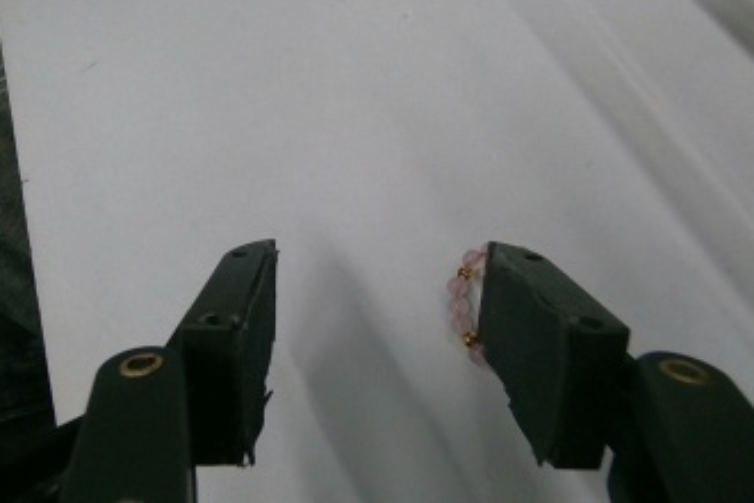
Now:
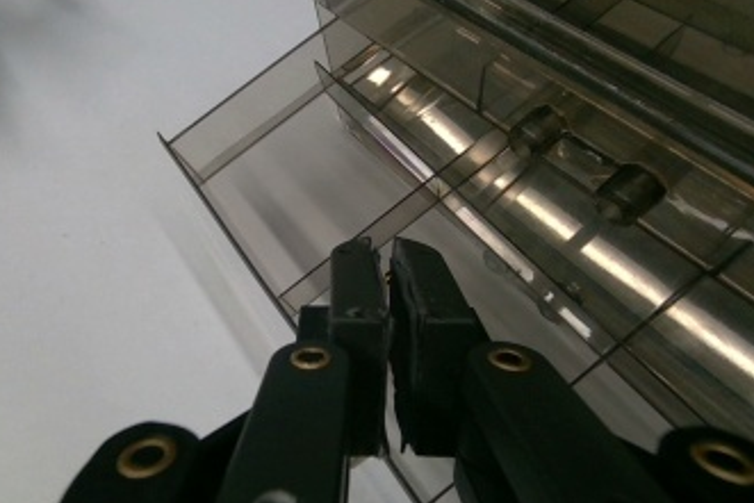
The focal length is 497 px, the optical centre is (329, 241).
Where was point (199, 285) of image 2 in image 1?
[589, 106]
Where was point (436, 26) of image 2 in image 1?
out of view
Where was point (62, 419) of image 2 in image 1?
[341, 268]
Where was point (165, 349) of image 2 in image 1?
[528, 195]
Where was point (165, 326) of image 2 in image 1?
[526, 159]
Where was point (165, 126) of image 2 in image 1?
out of view
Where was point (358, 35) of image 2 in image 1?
out of view
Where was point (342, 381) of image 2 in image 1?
on the gripper
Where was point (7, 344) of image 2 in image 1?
[248, 139]
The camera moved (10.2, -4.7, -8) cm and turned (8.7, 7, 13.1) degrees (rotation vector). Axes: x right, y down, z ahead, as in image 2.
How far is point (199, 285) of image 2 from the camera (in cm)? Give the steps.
In image 1: (589, 106)
Lens distortion: small
Without the rotation = (589, 106) rotated by (-8.7, -7, -13.1) degrees = (484, 145)
Shift in x = 484 - 199 = 285 px
Pixels from centre = 484 - 329 = 155 px
Depth = (focal length * move right - pixels from centre * move ahead) / shift = (497 * 10.2 - 155 * (-8)) / 285 = (5069.4 - (-1240)) / 285 = 6309.4 / 285 = 22.1 cm
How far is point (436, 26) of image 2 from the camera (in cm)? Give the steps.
In image 1: out of view, so can't triangulate
Estimated depth ~ 13.7 cm
